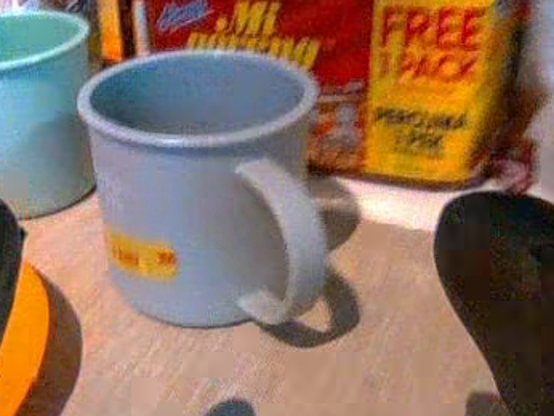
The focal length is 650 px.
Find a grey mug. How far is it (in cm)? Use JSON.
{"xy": [199, 181], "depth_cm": 20.7}
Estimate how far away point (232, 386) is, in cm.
21.0
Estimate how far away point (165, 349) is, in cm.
22.6
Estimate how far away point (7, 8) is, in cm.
39.4
